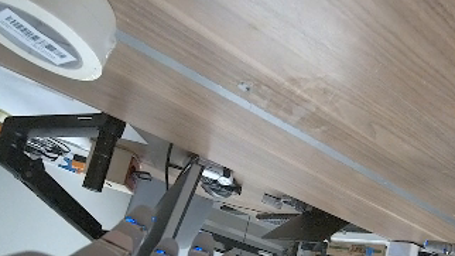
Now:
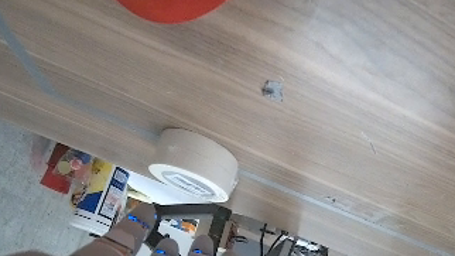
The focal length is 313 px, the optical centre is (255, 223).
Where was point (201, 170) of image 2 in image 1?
[49, 2]
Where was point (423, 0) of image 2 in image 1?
out of view
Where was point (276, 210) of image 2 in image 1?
[178, 114]
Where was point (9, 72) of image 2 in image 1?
out of view
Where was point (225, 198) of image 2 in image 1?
[99, 73]
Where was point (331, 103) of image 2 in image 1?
out of view
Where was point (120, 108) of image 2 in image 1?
out of view
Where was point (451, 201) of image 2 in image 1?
[385, 78]
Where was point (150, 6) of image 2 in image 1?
out of view
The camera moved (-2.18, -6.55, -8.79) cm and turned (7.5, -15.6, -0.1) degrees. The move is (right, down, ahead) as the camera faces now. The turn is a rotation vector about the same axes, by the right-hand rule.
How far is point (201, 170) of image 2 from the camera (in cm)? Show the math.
Same point in image 1: (49, 2)
Lens distortion: small, but non-square pixels can throw off triangulation
Estimated depth: about 39.0 cm
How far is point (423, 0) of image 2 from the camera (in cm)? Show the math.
Same point in image 1: out of view, so can't triangulate
Estimated depth: about 16.2 cm
